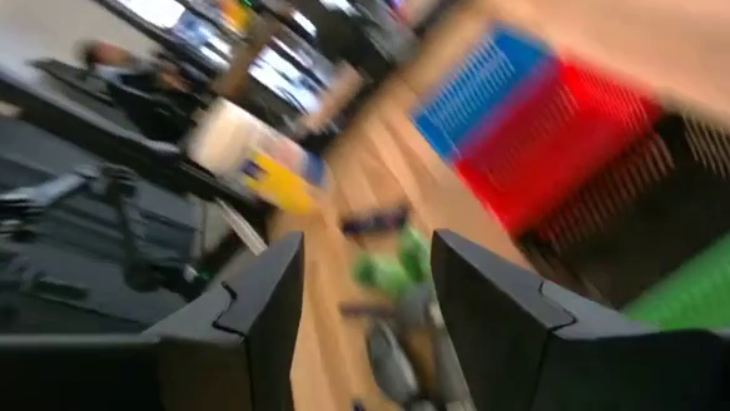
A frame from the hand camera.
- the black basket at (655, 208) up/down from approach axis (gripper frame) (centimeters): down 7.3
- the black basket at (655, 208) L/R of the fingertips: right
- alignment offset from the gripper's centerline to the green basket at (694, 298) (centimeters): right 23.4, down 11.5
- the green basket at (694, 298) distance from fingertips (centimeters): 29.4
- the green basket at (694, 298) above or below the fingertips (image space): below
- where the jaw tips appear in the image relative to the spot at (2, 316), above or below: above
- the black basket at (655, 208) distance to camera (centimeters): 31.5
